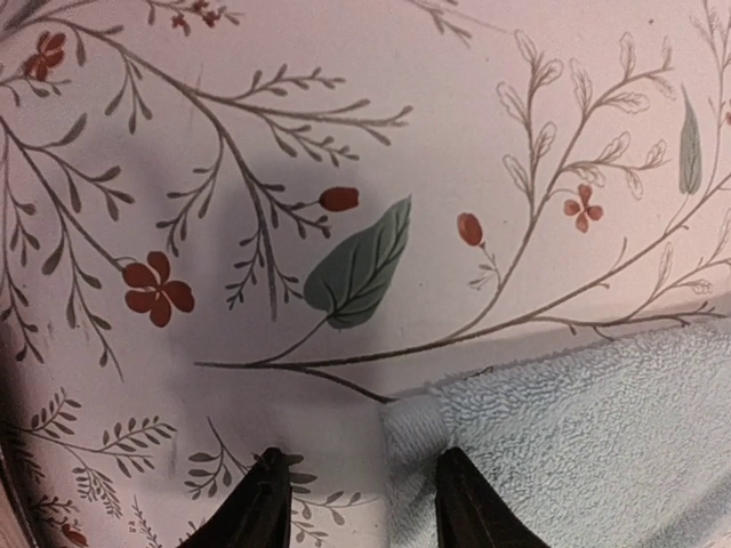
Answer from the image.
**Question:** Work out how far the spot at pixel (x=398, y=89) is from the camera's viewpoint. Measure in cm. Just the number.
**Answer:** 8.2

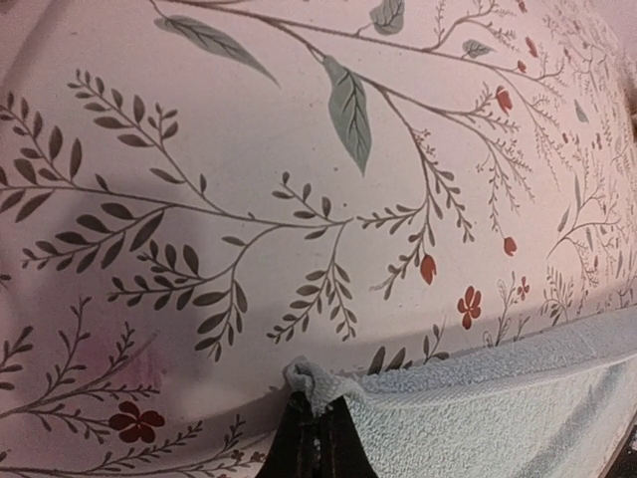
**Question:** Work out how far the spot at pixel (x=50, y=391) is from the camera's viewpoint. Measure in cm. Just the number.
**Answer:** 6.5

